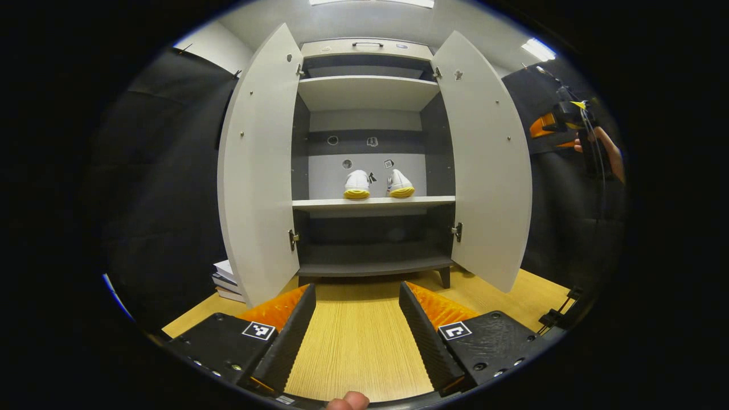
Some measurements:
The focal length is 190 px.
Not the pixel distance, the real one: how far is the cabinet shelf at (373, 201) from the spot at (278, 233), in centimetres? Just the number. 23.5
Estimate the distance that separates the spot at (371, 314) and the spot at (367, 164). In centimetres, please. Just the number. 59.1
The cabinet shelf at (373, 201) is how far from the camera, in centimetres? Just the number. 43.9
